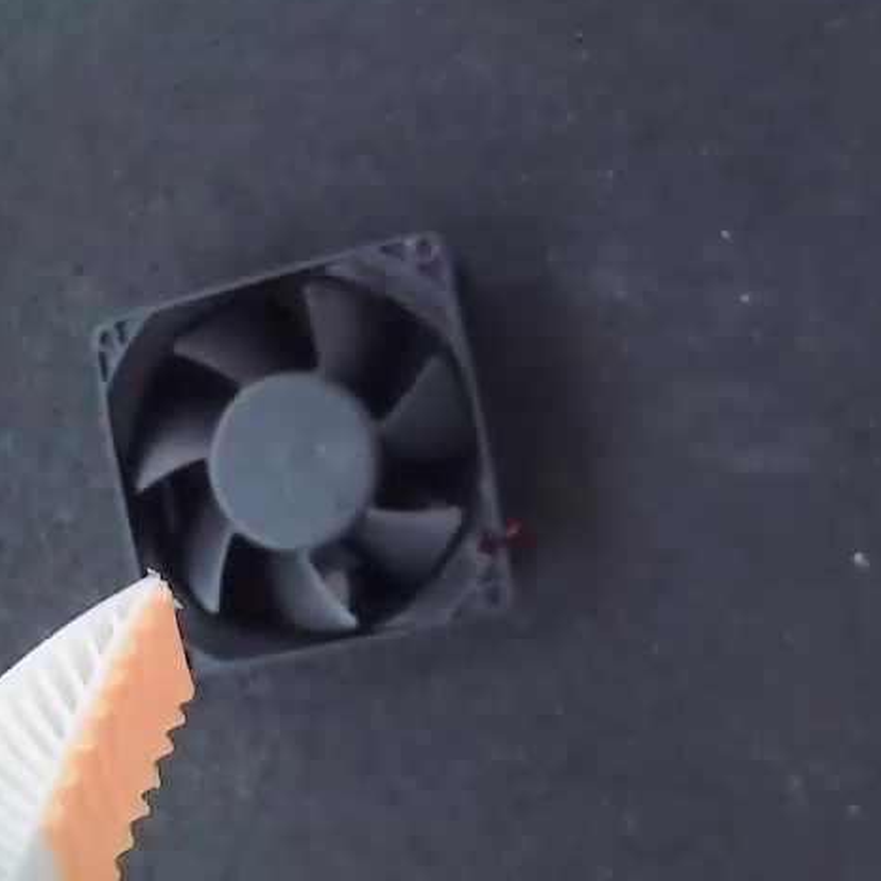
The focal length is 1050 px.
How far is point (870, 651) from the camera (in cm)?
28.2
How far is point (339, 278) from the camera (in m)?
0.242
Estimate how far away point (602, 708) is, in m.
0.279
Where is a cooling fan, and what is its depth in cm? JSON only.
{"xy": [295, 418], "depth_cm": 24.1}
